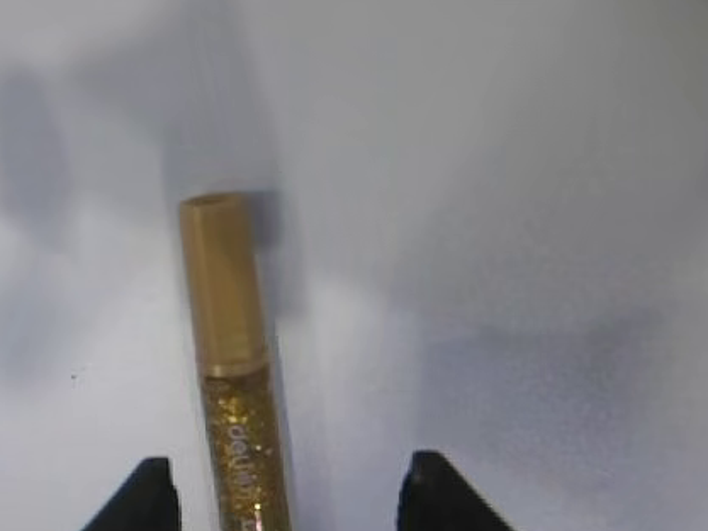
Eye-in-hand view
Q: Compute the distance along the gripper's forward axis from the finger tips to the gold glue at pixel (247, 491). (Unit: centimetres) Round it. Answer in a sentence.
A: For the fingertips to be even with the gold glue at pixel (247, 491), the arm must advance 3 centimeters.
Q: Give me the in-plane correction for aiming the gripper at the gold glue at pixel (247, 491). (Unit: centimetres) Round it. Answer in a sentence.
A: The alignment correction needed for the gold glue at pixel (247, 491) in the gripper's own frame is 1 centimeter left and 3 centimeters down.
